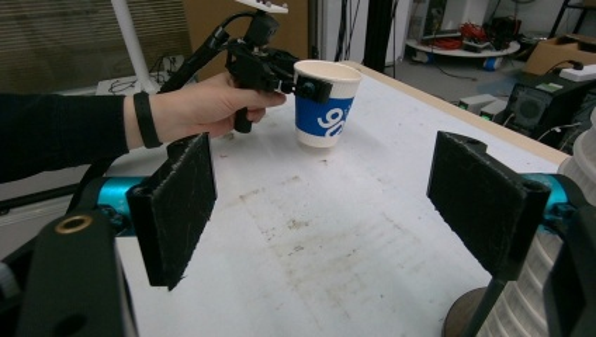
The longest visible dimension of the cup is 0.109 meters.
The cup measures 0.065 meters across.
